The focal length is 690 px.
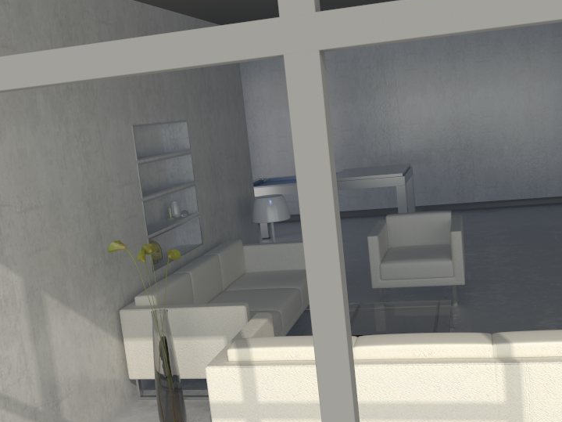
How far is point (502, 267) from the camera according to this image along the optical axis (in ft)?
21.4

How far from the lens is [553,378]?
8.71 ft

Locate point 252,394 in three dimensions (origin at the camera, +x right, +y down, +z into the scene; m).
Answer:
(-0.12, 0.79, 3.00)

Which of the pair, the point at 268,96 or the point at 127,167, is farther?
the point at 268,96

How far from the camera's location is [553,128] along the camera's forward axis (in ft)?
31.2

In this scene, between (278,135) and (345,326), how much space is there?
964 cm

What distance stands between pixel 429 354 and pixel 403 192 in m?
5.07

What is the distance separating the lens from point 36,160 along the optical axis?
354cm

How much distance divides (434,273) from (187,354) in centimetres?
230

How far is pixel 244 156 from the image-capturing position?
22.1ft

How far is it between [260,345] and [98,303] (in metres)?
1.36

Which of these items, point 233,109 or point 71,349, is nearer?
point 71,349

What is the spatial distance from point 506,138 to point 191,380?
673cm

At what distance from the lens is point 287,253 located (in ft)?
18.8

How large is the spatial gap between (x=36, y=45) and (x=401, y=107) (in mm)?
7078

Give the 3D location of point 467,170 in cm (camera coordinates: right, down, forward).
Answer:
(268, -58, 988)

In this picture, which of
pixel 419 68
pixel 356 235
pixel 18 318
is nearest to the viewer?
pixel 18 318

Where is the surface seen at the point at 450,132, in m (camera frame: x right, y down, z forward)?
(2.43, -1.12, 9.86)

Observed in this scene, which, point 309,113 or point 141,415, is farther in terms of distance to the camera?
point 141,415

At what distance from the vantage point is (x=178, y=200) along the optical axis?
5569 mm

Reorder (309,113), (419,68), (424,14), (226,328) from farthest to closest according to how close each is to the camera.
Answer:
(419,68) > (226,328) > (309,113) > (424,14)

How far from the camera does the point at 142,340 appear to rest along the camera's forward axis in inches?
164

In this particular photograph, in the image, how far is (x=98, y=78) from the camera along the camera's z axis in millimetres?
1015
